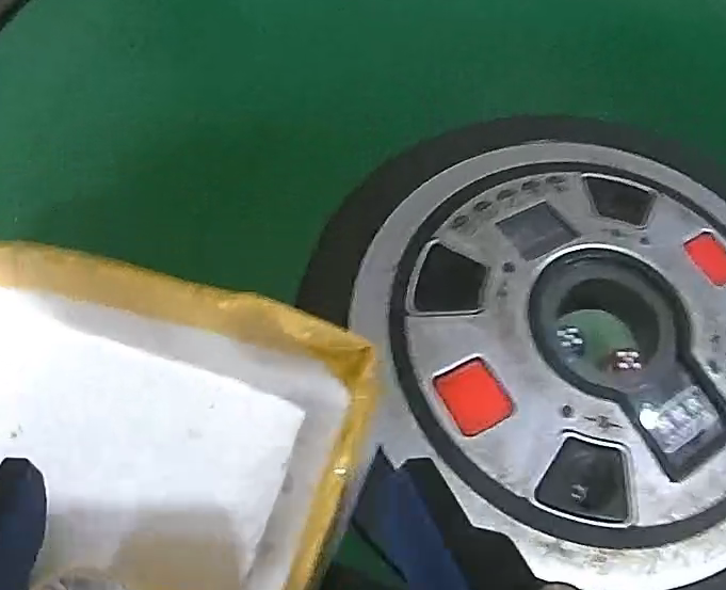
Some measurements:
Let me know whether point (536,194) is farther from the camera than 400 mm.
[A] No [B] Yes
A
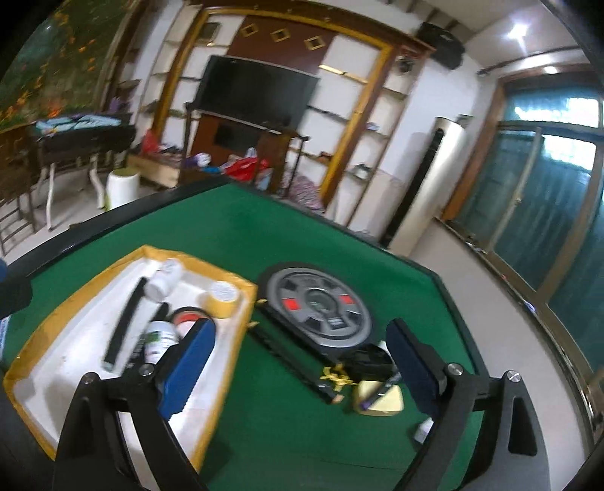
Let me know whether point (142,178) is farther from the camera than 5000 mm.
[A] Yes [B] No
B
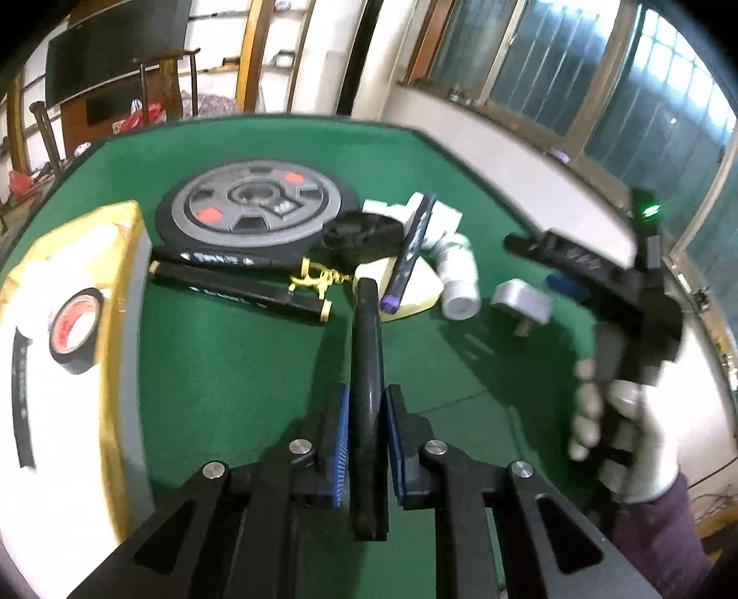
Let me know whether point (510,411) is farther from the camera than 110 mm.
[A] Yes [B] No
A
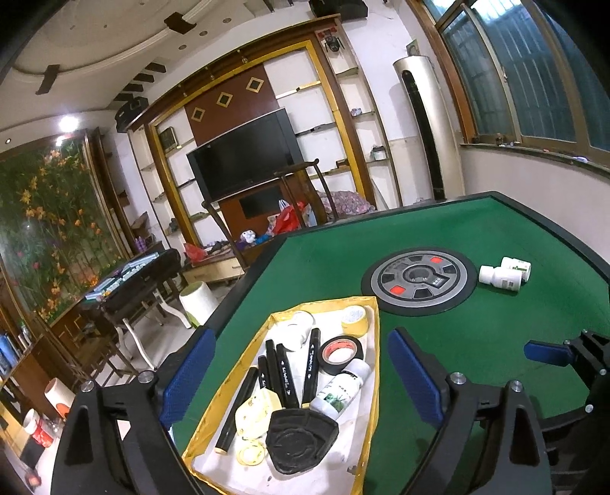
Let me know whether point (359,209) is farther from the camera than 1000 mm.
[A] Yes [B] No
A
